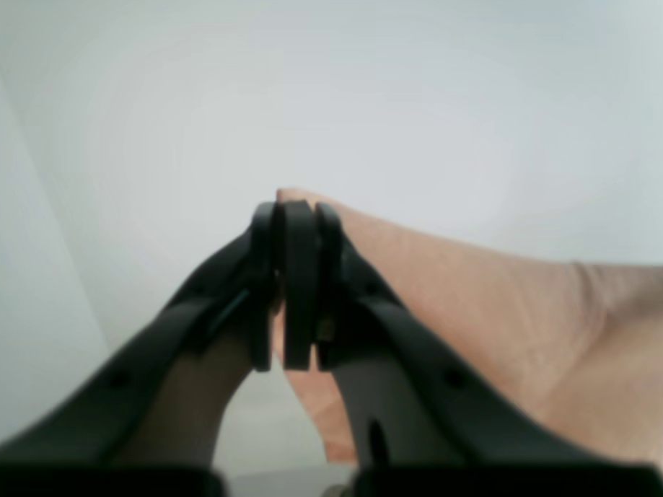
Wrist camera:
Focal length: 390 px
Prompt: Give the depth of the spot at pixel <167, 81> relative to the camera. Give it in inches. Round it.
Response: That's 24 in.

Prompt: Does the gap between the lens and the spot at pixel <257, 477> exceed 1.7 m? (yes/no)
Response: no

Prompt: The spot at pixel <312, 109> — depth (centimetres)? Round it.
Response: 64 cm or so.

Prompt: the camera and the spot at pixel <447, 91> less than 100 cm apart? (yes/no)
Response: yes

